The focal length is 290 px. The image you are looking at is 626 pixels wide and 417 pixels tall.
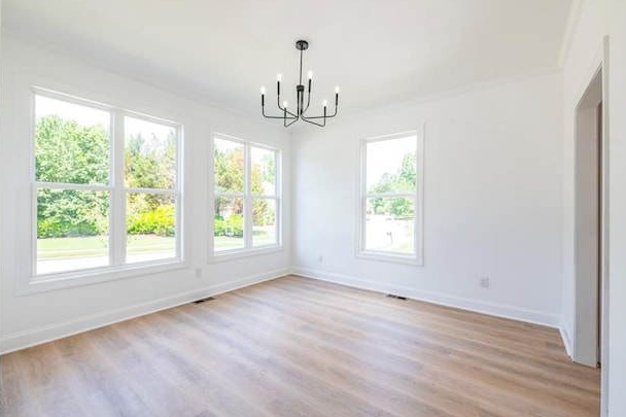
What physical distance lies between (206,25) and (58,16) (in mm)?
1155

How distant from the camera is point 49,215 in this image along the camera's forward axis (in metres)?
2.74

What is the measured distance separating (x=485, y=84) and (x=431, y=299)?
2.68m

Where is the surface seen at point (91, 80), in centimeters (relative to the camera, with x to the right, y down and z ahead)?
(-226, -130, 291)

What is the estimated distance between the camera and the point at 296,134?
5.28 metres

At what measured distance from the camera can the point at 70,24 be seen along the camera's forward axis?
234cm

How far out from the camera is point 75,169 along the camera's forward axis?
289 centimetres

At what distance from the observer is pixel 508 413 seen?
181 cm

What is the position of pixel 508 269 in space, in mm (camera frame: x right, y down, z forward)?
(2188, 679, 3307)

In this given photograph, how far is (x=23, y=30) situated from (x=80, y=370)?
284 centimetres

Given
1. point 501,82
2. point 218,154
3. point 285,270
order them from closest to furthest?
point 501,82 → point 218,154 → point 285,270

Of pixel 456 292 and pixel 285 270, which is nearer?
pixel 456 292

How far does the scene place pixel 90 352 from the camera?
2458 millimetres

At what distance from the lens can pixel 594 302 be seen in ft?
7.63

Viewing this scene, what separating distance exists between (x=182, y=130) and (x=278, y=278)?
2764 millimetres

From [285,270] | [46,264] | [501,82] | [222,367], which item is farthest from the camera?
[285,270]

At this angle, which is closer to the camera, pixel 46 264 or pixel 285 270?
pixel 46 264

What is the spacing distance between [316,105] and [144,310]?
3418mm

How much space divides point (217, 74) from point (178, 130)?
3.24 ft

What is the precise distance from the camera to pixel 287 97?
3.78m

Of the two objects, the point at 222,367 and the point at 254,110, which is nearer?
the point at 222,367

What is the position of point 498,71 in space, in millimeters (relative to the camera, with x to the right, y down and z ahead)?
(1995, -1473, 3128)

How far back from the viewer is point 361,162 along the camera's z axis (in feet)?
14.9
